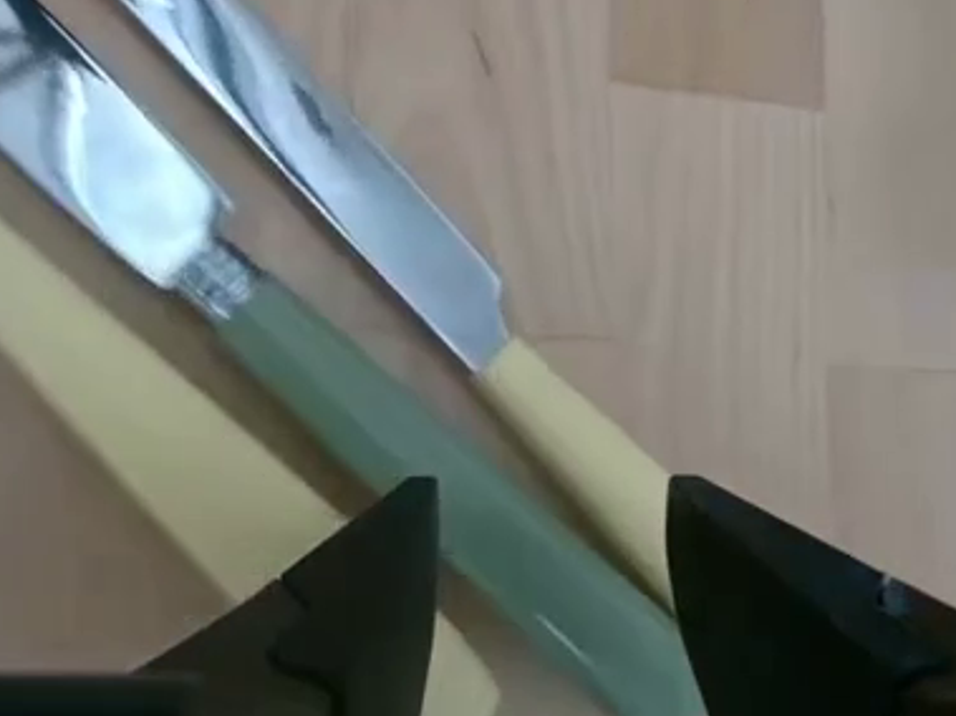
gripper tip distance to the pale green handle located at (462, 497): 1.7cm
